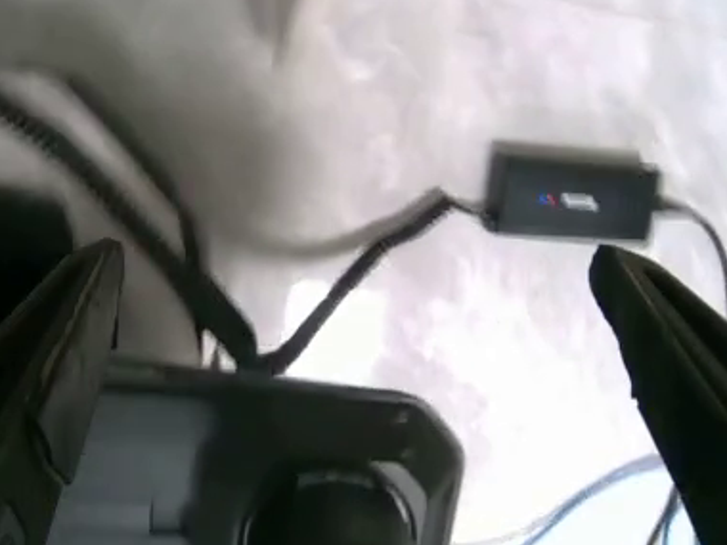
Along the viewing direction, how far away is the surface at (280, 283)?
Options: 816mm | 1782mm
816mm
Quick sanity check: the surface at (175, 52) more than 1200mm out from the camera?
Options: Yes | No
No
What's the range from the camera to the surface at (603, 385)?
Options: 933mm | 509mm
933mm
